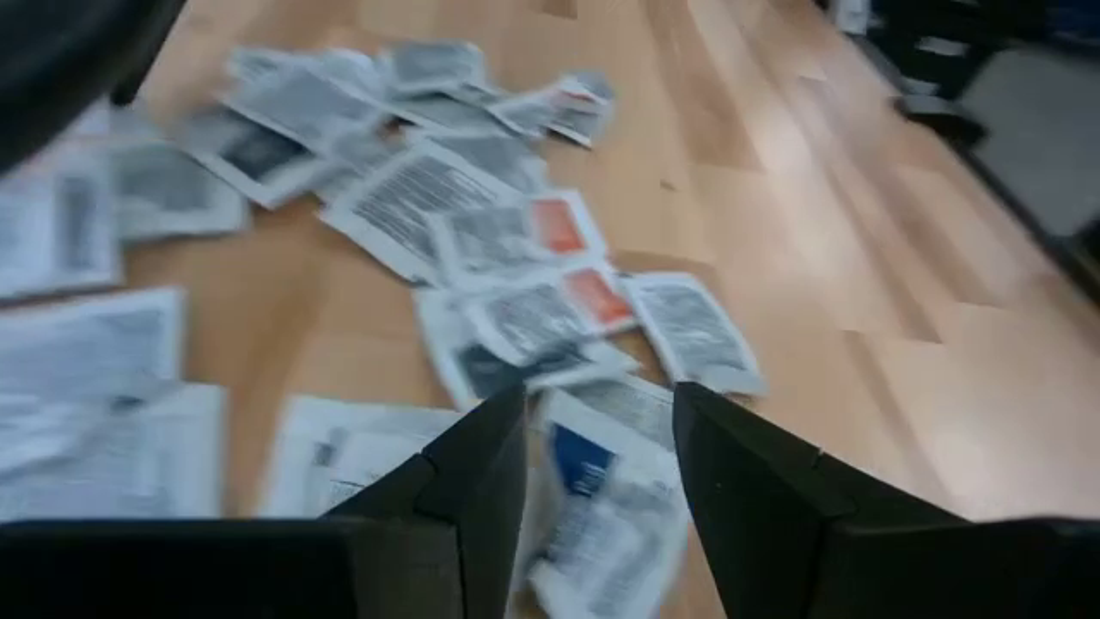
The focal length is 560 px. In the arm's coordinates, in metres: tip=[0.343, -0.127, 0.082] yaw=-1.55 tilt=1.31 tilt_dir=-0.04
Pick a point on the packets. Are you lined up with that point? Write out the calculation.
Packets: pixel (514, 294)
Going straight down, the gripper lands at: (567, 505)
Error right in the image ≈ -0.019 m
Error up in the image ≈ 0.064 m
Image right, in the arm's axes = (cos(yaw), sin(yaw)) = (cos(-1.55), sin(-1.55)) = (0.021, -1.000)
Image up, in the arm's axes = (-sin(yaw), cos(yaw)) = (1.000, 0.021)
Move = error right · image right + error up · image up = -0.019 · (0.021, -1.000) + 0.064 · (1.000, 0.021) = (0.064, 0.020) m
Goal = tip + move = (0.343, -0.127) + (0.064, 0.020) = (0.407, -0.107) m
Distance to move = √(0.064² + 0.020²) = 0.067 m
Lined up (within 0.02 m)? 0.067 ≥ 0.02, so no
